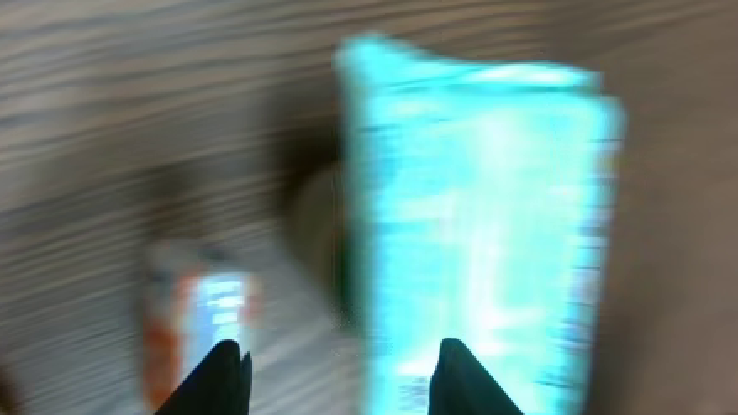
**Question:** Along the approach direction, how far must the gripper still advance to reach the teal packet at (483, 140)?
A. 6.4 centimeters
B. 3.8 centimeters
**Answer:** A. 6.4 centimeters

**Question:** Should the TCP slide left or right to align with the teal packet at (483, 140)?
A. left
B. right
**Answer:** B. right

